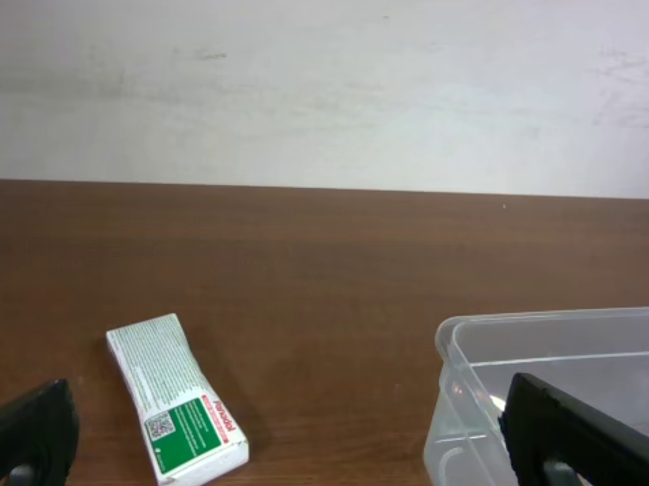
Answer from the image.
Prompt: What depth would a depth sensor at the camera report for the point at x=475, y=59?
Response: ~59.5 centimetres

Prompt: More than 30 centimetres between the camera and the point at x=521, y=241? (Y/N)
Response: Y

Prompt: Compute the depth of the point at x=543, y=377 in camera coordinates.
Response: ~28.3 centimetres

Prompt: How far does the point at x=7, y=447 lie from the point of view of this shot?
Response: ~6.9 centimetres

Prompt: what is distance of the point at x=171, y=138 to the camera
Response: ~57.2 centimetres

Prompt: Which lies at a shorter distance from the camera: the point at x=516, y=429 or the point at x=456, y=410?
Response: the point at x=516, y=429

